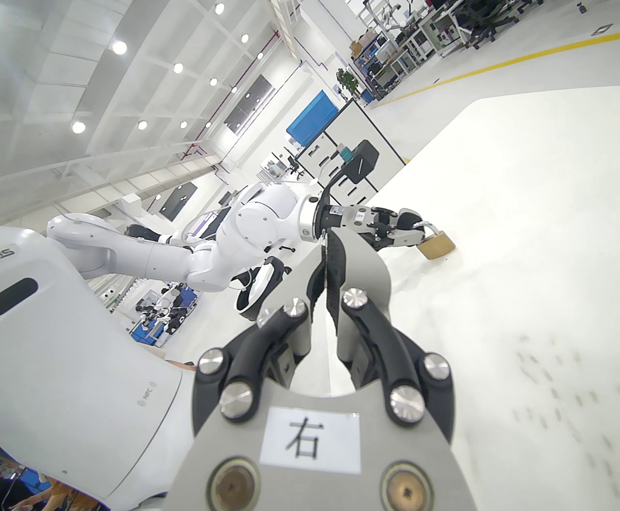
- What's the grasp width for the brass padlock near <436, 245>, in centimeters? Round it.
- 4 centimeters
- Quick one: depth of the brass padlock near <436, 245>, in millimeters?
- 338 millimeters
